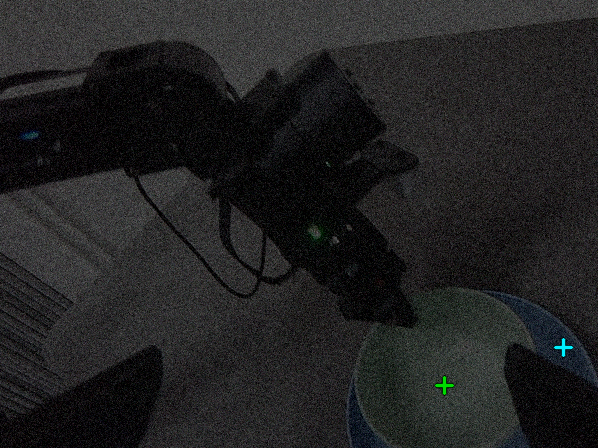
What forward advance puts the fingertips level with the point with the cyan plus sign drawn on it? 20.9 centimeters
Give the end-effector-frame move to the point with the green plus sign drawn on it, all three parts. right: 9.2 centimeters, down: 17.6 centimeters, forward: 21.7 centimeters
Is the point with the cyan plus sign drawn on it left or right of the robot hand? right
